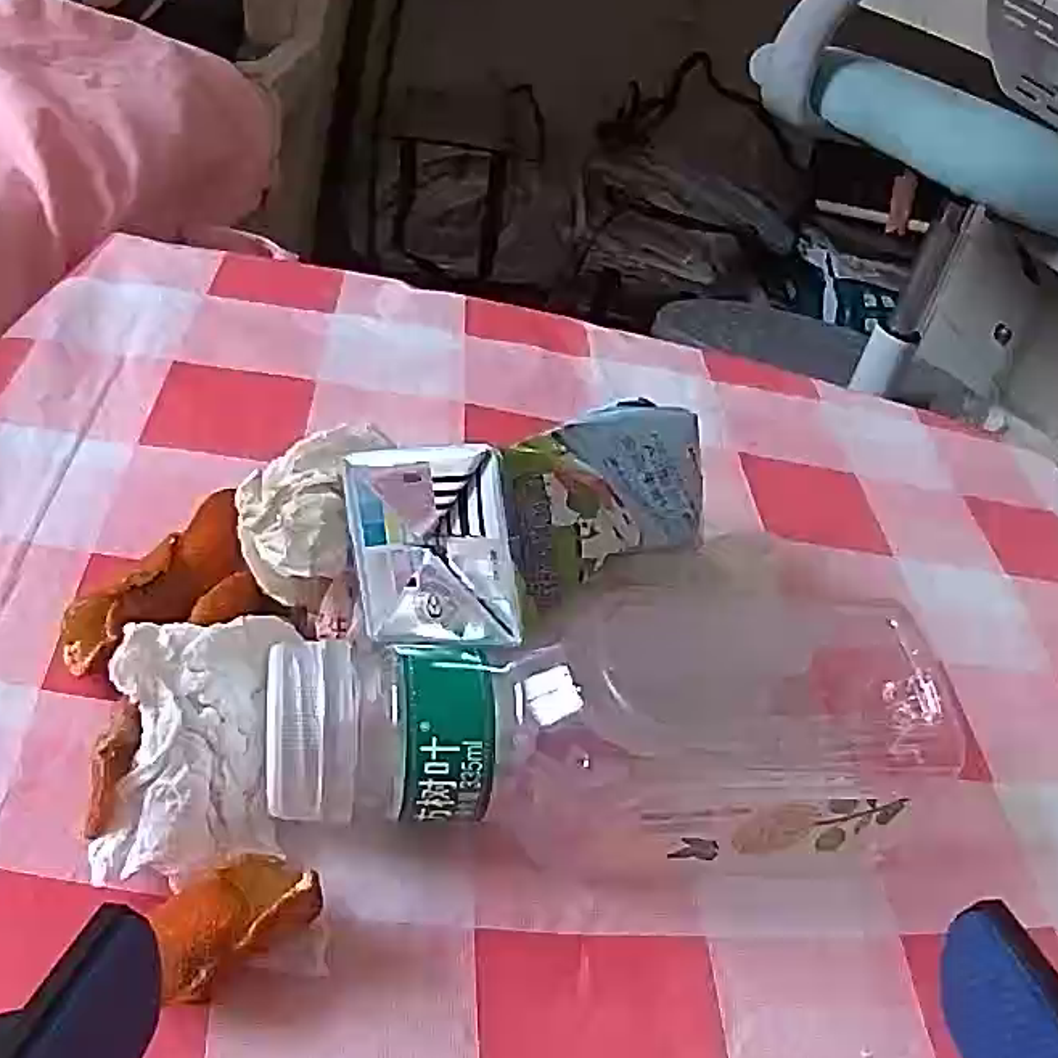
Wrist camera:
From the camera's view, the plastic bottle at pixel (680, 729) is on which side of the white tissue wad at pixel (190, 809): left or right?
right
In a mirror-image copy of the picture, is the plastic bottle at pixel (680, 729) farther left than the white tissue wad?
yes
